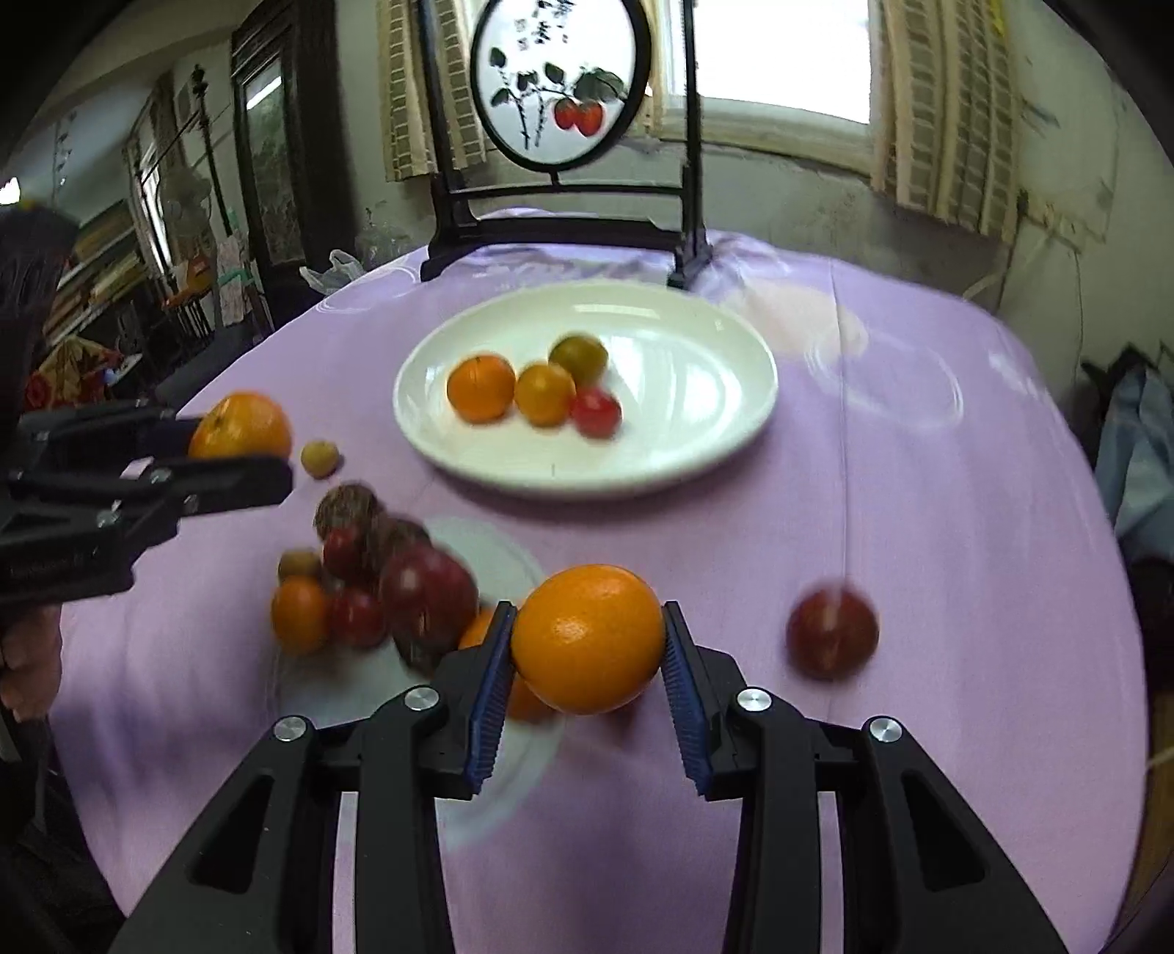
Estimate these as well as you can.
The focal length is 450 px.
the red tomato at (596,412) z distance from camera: 10 inches
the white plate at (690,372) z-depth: 12 inches
